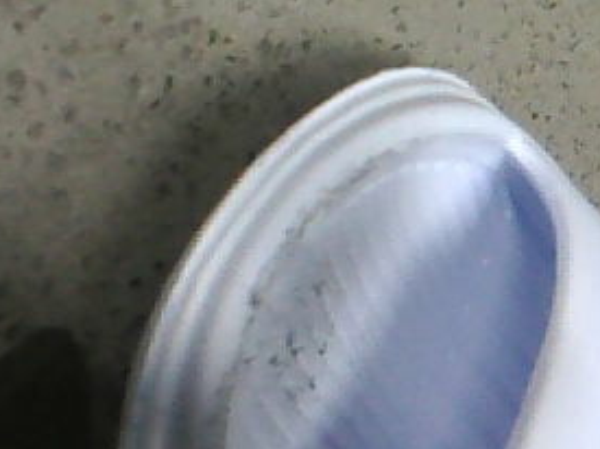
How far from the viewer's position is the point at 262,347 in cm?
14.2

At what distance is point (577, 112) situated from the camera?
23.3 cm

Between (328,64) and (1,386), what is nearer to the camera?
(1,386)

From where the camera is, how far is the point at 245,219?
0.443 ft

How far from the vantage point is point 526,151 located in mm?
176

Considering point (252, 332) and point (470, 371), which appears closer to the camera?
point (252, 332)

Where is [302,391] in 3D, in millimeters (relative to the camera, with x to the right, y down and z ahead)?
(1, 23, 156)

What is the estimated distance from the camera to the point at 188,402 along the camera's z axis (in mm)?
132

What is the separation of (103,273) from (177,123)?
0.078ft

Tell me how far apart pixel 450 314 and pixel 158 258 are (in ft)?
0.154

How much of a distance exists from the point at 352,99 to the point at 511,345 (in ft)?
0.153

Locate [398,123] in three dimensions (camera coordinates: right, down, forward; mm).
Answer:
(14, -14, 153)

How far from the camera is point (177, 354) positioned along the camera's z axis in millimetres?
132

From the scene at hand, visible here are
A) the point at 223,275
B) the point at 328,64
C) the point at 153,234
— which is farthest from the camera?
the point at 328,64

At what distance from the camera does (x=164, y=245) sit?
0.528 ft

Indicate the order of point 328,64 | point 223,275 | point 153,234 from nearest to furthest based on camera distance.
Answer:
point 223,275
point 153,234
point 328,64

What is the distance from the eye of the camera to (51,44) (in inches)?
5.72

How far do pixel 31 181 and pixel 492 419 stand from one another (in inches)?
2.82

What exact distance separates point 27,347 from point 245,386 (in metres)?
0.038

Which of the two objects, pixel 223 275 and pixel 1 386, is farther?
pixel 223 275

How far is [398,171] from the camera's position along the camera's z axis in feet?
0.521

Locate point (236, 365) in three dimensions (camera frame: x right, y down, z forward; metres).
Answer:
(-0.007, 0.017, 0.135)
